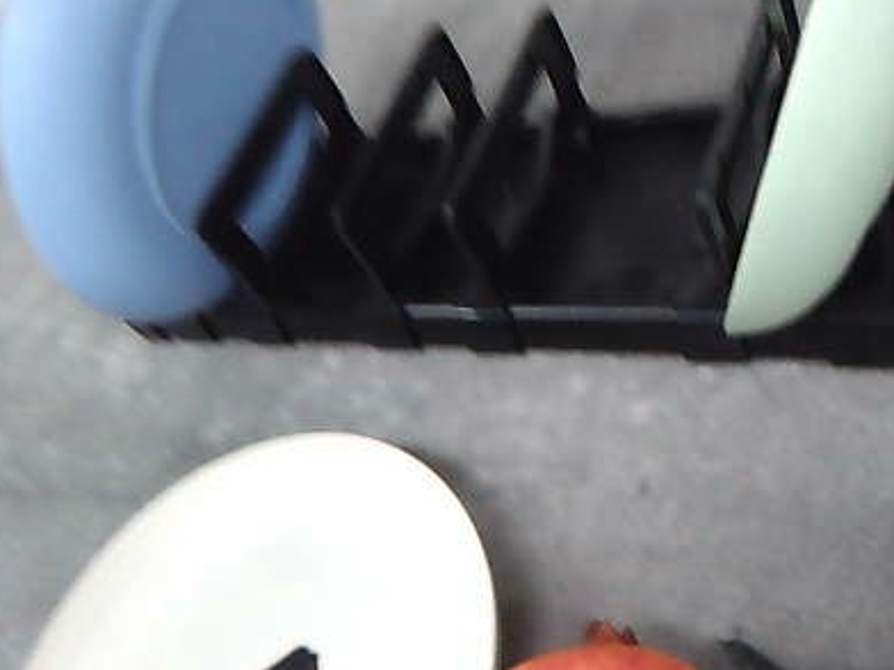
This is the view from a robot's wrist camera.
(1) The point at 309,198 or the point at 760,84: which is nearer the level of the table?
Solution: The point at 309,198
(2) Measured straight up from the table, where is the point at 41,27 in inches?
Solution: Roughly 6.7 inches
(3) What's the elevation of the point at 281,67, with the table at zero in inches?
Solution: Roughly 3.0 inches
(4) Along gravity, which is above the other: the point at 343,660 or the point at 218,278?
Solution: The point at 218,278
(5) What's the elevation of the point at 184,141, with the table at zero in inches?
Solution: Roughly 3.9 inches
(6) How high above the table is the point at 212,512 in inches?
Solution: Roughly 0.6 inches
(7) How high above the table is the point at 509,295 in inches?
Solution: Roughly 0.9 inches
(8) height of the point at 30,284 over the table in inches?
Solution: Roughly 0.0 inches
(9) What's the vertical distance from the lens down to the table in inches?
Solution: Roughly 11.3 inches
